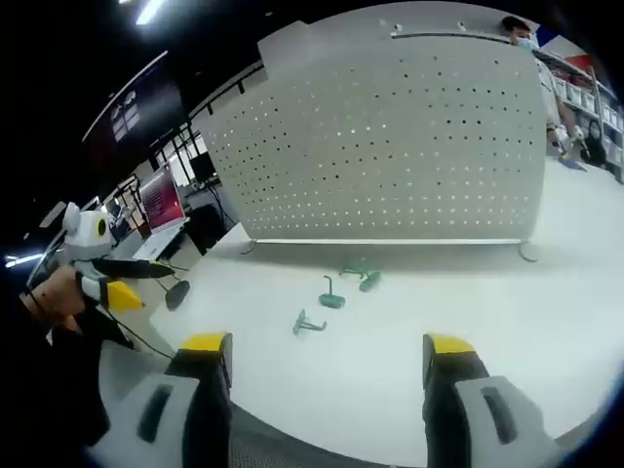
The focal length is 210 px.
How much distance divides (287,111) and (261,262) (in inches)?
13.62

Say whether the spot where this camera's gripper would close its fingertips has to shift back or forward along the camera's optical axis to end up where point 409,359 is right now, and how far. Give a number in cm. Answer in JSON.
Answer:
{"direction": "forward", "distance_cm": 8.5}

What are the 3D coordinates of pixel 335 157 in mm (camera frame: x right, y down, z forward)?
(20, -144, 342)

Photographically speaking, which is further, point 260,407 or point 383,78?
point 383,78

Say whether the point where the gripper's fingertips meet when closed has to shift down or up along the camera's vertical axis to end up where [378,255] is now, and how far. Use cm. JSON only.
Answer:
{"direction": "up", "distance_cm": 2.3}

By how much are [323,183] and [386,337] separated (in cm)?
28.9

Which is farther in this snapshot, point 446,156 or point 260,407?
point 446,156

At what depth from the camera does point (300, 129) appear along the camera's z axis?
329mm

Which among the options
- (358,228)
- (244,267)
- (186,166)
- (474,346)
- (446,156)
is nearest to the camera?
(474,346)

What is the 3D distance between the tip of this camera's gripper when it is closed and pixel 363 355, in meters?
0.15

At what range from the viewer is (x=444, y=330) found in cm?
22.6

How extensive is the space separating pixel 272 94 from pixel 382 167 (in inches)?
9.45

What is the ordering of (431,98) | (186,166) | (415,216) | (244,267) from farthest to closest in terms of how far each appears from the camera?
(186,166)
(244,267)
(415,216)
(431,98)

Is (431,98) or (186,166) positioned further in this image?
(186,166)

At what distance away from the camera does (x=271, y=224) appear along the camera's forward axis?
51.1 centimetres

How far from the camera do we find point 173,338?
1.101ft

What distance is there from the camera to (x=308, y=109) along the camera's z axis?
301mm

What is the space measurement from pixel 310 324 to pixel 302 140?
31.4 centimetres

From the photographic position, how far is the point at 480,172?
25.2 cm

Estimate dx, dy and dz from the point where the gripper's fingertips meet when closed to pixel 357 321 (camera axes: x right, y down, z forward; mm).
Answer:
(37, 66, 160)

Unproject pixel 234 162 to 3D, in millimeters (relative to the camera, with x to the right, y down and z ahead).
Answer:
(-212, -182, 429)

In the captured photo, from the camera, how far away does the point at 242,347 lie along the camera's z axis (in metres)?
0.29

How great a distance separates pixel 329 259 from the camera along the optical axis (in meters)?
0.43

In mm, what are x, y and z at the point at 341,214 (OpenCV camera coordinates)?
(35, -51, 412)

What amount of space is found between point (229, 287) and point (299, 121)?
0.39m

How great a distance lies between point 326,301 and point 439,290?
0.607ft

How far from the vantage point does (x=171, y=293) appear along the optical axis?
0.45 meters
